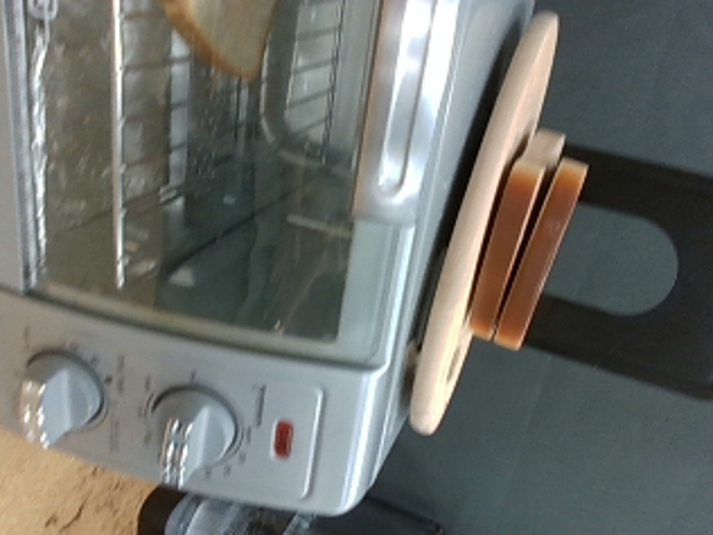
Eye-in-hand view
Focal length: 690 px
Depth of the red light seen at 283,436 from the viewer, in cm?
29.6 cm.
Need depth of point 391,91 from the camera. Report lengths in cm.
Depth: 23.6 cm.
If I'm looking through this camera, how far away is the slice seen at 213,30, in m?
It's 0.271 m away.
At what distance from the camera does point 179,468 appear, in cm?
I'd estimate 28.5 cm.
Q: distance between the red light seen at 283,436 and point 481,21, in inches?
Around 7.3 in, point to point.
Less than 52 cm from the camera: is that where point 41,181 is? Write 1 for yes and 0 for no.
1
